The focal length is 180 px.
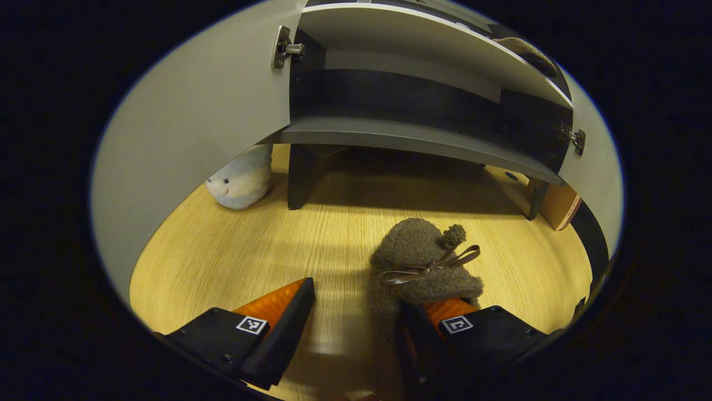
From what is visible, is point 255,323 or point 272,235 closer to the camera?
point 255,323

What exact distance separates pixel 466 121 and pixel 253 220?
552 mm

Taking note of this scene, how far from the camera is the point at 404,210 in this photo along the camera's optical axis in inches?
10.26

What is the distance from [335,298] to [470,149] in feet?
0.78

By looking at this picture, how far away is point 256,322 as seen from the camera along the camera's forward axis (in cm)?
6.2

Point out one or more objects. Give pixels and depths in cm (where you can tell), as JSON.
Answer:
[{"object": "brown fuzzy slipper", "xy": [426, 265]}, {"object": "small box", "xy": [559, 206]}, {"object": "pale plush toy", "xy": [238, 181], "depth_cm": 20.4}, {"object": "dark bottom shelf", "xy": [412, 141], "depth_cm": 17.2}]

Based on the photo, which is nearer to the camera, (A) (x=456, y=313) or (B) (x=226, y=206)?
(A) (x=456, y=313)

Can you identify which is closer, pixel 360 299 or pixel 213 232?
pixel 360 299

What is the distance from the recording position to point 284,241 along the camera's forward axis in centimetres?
20.5

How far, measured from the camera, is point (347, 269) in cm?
18.2

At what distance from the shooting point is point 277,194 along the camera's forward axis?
27.5 cm

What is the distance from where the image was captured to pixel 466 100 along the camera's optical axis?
0.32 m

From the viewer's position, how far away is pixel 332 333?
0.12 meters

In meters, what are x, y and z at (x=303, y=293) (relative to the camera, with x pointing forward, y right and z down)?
(0.118, -0.040, 0.078)

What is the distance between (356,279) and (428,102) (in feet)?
1.53

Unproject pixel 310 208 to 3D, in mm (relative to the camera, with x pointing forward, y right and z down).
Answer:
(255, -66, 7)

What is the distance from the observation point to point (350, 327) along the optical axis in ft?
0.42

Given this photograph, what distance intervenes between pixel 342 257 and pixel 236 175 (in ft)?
0.60
